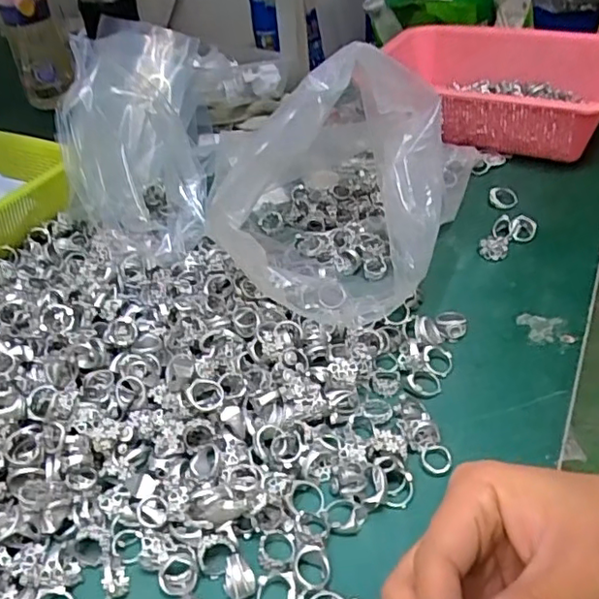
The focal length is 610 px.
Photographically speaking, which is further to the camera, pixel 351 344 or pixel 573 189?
pixel 573 189

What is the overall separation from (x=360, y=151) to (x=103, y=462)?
17.68 inches

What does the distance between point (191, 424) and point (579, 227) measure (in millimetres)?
419

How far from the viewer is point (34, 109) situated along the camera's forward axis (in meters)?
0.894

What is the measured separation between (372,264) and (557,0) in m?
1.525

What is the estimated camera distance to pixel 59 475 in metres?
0.399

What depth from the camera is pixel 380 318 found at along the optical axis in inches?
19.76

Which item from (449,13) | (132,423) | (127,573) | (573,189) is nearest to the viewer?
(127,573)

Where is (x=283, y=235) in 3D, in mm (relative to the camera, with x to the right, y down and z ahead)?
(-16, -65, 615)

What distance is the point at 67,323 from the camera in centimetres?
46.7

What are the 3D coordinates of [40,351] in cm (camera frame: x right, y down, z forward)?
(-20.0, 4.0, 46.8)

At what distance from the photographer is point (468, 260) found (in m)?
0.578

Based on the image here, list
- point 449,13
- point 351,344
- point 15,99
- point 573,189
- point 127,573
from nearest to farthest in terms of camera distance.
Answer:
1. point 127,573
2. point 351,344
3. point 573,189
4. point 15,99
5. point 449,13

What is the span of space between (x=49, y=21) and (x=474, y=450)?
753 millimetres

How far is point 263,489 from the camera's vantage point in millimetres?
381

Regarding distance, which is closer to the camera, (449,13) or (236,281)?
(236,281)

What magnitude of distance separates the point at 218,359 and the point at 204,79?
45.7 cm

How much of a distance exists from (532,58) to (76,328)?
2.184 feet

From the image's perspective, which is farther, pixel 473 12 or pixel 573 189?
pixel 473 12

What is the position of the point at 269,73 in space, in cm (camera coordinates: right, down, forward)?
(-4.1, -31.2, 83.9)

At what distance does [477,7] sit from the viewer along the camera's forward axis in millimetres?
1707

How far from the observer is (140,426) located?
0.417 m

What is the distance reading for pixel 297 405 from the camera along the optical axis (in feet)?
1.390
